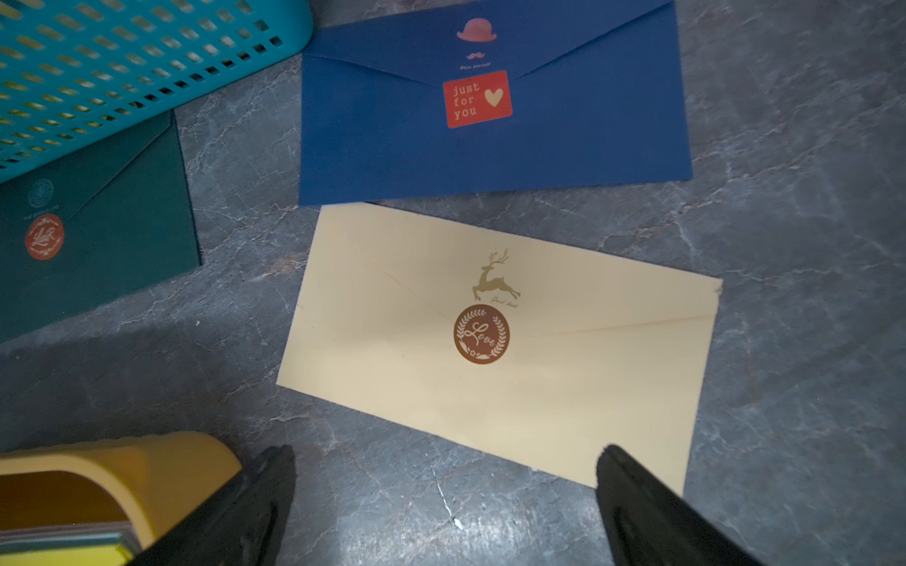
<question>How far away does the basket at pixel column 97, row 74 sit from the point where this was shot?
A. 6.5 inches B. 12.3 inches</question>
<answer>A</answer>
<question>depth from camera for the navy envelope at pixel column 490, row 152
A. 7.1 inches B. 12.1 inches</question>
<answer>A</answer>
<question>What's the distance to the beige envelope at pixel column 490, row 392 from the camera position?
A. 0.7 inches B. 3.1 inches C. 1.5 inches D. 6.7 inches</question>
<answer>D</answer>
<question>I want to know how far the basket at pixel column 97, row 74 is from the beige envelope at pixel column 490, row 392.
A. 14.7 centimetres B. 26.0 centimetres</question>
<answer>B</answer>
